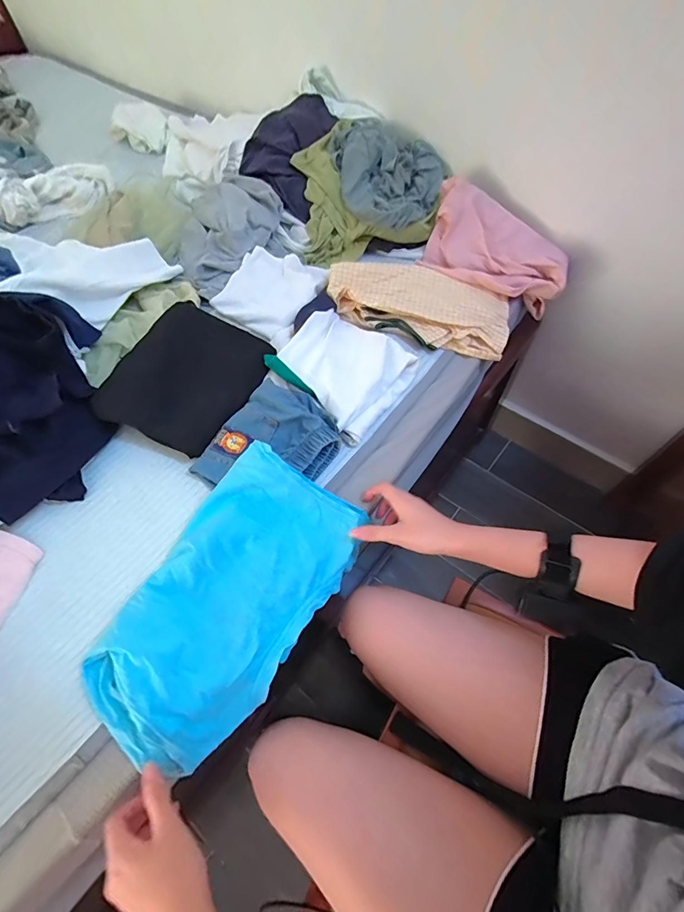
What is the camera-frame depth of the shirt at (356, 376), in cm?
63.3
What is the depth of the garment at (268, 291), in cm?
72.5
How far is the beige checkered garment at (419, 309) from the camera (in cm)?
71.8
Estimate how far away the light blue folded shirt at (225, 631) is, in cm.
47.8
